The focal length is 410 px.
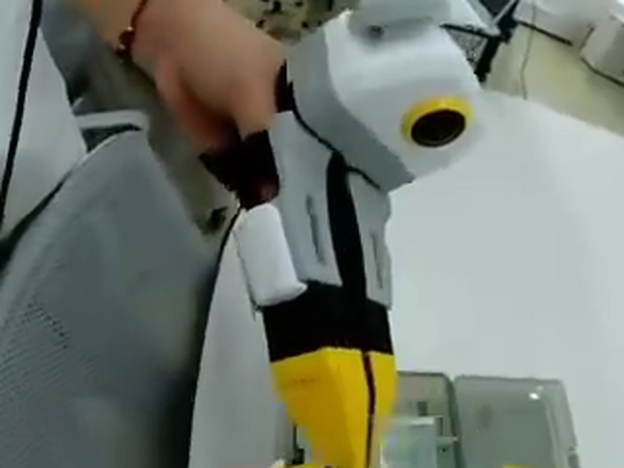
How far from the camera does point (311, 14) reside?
2719 millimetres

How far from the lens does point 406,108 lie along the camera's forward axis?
146 mm

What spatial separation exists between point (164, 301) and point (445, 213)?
33.2 centimetres

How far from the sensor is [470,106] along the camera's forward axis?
147 mm

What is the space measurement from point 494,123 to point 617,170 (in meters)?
0.282

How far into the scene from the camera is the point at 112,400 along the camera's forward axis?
256 millimetres

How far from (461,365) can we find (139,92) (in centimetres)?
87.5

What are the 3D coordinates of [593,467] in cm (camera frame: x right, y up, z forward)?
(25.4, -21.8, 27.2)

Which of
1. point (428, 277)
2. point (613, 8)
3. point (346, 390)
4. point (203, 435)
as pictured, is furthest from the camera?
point (613, 8)

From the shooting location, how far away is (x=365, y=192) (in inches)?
7.47

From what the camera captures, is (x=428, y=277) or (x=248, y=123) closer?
(x=248, y=123)

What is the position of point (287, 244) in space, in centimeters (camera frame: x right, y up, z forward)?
(-0.8, -0.3, 13.6)

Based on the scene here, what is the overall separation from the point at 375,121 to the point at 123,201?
0.217m

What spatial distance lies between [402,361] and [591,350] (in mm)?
228

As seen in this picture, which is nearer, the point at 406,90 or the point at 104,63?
the point at 406,90

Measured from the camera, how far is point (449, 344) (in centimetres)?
35.9

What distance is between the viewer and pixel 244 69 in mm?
167

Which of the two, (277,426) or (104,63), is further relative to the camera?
(104,63)

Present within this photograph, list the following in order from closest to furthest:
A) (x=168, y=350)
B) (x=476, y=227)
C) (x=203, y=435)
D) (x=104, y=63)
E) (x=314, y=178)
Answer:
(x=314, y=178)
(x=203, y=435)
(x=168, y=350)
(x=476, y=227)
(x=104, y=63)

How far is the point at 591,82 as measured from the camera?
3314mm

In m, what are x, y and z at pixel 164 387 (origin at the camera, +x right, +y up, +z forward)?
(-0.127, -0.119, 0.309)

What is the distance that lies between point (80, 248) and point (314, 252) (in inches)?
7.76

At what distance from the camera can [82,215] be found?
0.255 m
